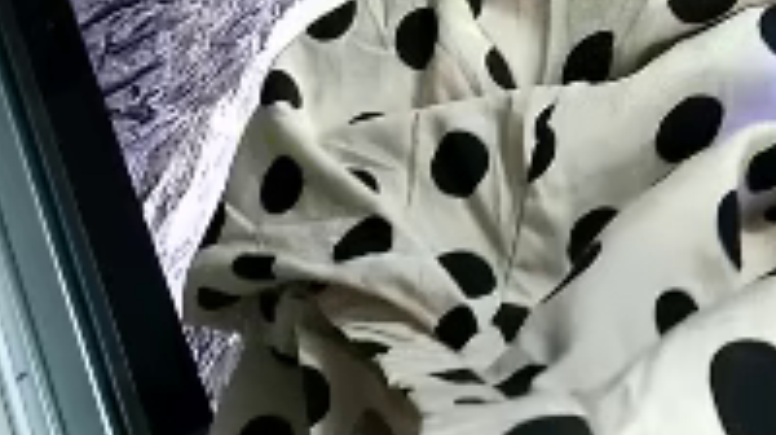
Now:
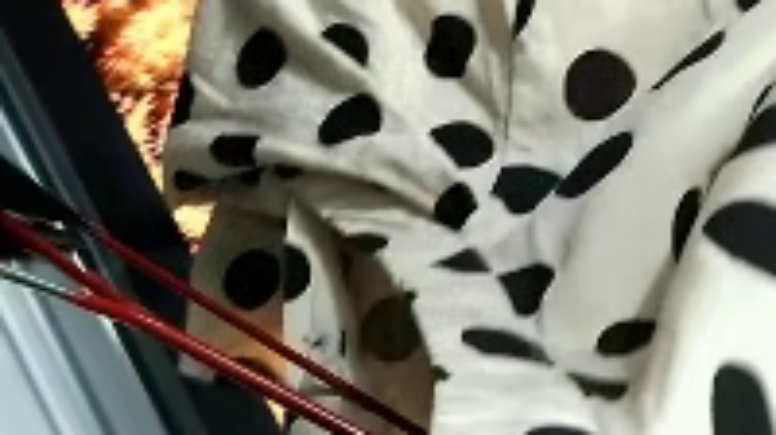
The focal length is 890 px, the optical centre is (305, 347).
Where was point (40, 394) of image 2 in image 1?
out of view
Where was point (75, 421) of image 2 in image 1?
out of view
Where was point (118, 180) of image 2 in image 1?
[166, 359]
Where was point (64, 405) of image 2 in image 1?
out of view
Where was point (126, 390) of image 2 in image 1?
out of view
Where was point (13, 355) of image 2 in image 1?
out of view
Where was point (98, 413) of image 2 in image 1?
out of view
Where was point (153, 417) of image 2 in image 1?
out of view
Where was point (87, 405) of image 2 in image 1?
out of view
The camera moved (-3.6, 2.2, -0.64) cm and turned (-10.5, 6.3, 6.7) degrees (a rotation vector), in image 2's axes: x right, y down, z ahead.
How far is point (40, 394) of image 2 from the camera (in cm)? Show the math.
Match in image 1: out of view, so can't triangulate
Depth by eye ≈ 49.9 cm
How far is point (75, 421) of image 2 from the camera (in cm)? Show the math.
Match in image 1: out of view, so can't triangulate
Depth by eye ≈ 50.3 cm
